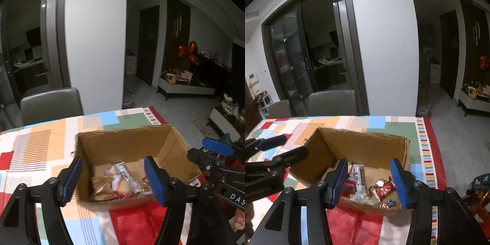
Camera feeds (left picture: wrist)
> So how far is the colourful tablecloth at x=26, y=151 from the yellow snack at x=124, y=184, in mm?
approx 405 millimetres
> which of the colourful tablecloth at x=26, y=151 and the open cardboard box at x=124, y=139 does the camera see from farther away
Probably the colourful tablecloth.
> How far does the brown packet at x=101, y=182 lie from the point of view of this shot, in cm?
The depth is 27.3 centimetres.
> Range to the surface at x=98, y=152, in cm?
About 28.7 centimetres.
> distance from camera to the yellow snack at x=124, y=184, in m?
The camera is 0.276 metres from the yellow snack at x=124, y=184.
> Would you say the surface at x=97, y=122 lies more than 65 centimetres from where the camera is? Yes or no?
no
